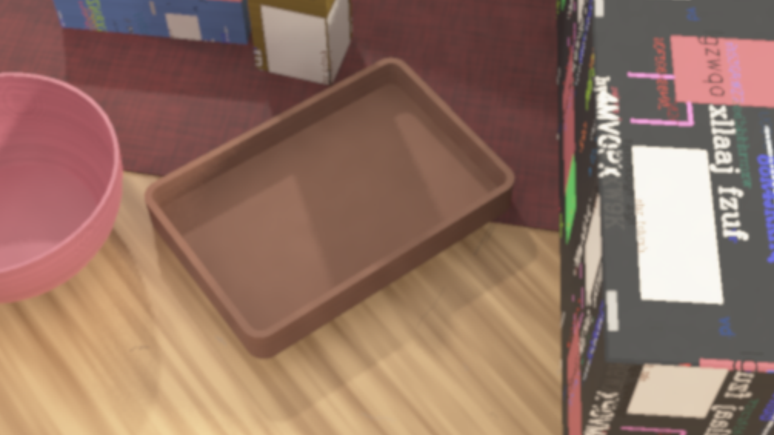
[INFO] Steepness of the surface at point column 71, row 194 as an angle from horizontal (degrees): 0°
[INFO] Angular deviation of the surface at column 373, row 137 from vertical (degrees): 90°
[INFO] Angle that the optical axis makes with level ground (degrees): 55°
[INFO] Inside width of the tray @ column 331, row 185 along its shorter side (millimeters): 68 millimeters
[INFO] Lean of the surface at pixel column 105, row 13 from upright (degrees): 0°
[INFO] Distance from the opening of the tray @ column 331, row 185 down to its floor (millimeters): 11 millimeters
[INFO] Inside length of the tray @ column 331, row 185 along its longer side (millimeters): 103 millimeters
